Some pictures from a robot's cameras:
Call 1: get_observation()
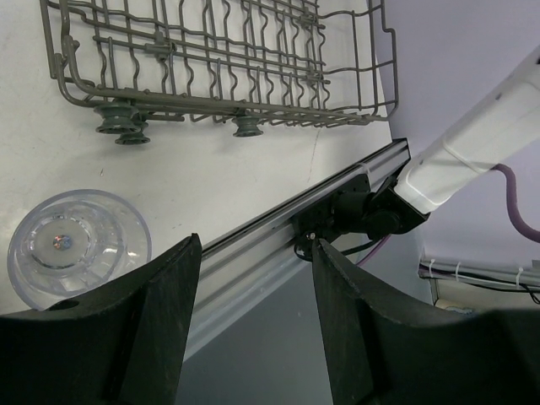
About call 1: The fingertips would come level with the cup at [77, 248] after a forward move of seven centimetres.
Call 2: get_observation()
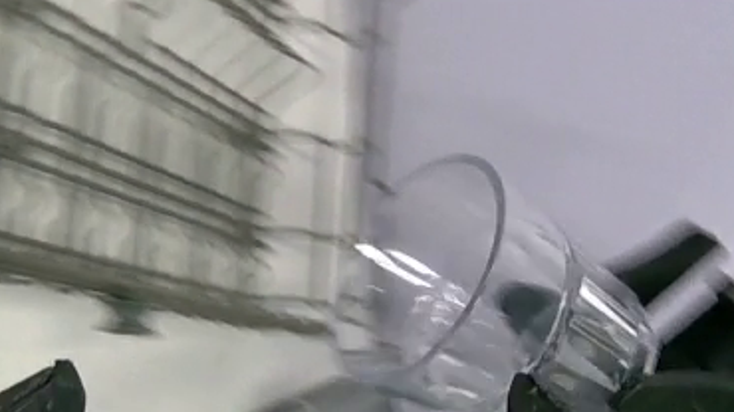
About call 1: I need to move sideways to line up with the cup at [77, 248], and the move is sixteen centimetres to the left.
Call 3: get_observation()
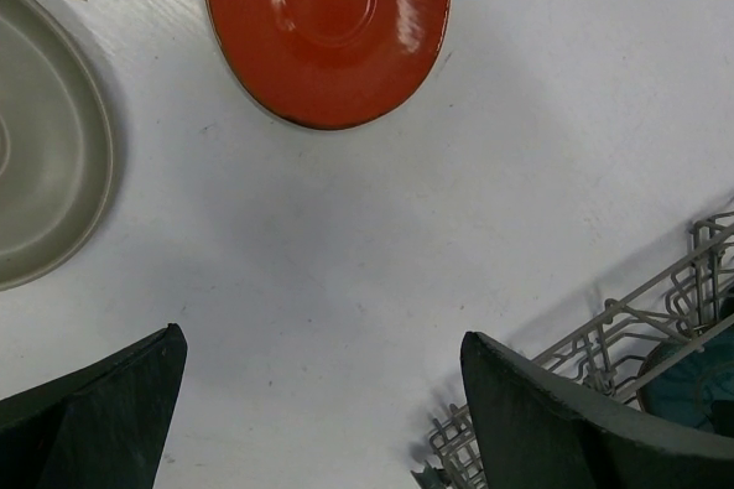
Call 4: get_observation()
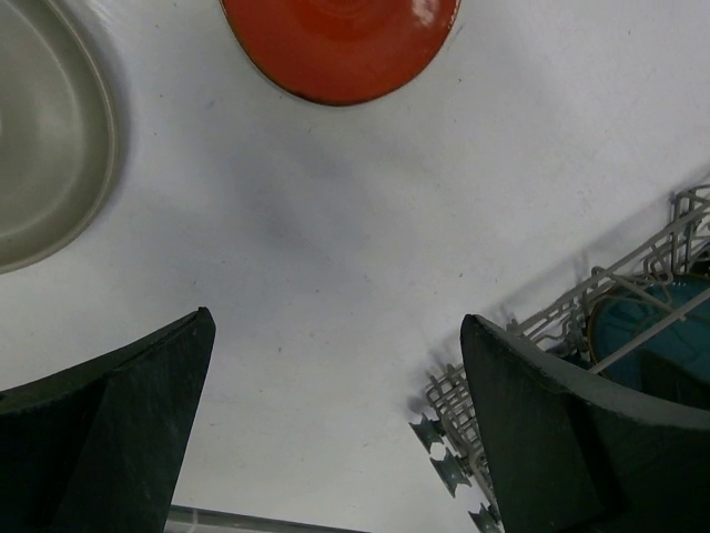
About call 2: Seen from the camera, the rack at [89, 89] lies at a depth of forty-eight centimetres.
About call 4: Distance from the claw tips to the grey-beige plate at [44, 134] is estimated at fifteen centimetres.
